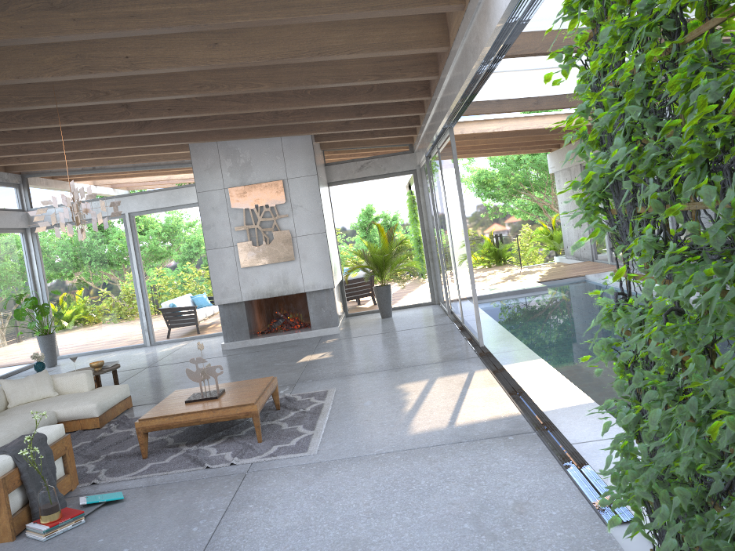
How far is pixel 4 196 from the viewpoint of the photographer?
43.3ft

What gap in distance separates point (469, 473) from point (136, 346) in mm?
10819

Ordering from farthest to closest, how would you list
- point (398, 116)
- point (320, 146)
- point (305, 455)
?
1. point (320, 146)
2. point (398, 116)
3. point (305, 455)

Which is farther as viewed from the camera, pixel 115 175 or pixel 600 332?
pixel 115 175

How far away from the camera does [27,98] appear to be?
24.3 ft

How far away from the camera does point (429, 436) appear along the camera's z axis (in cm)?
539

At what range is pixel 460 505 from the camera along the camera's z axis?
4.00 m

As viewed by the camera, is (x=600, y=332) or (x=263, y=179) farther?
(x=263, y=179)

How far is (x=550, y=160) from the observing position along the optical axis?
20.2m

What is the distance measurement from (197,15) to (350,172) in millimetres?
8617

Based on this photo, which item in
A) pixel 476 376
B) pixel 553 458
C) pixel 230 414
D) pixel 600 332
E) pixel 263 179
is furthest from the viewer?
pixel 263 179

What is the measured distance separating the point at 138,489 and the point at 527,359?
13.9ft

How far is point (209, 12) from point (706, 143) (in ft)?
13.8

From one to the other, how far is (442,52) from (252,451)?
162 inches

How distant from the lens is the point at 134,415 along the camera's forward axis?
7731 millimetres

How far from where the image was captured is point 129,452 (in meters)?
6.07

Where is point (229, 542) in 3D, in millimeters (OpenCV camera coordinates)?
(-786, 1522, 3975)

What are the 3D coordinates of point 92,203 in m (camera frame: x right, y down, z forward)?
(-5.42, -1.43, 13.73)

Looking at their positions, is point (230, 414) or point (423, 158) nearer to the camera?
point (230, 414)

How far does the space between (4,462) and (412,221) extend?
392 inches

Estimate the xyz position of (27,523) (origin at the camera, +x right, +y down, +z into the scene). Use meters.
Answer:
(-2.28, 1.66, 4.69)

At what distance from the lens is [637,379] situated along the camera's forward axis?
93.4 inches

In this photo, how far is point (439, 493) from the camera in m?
4.23
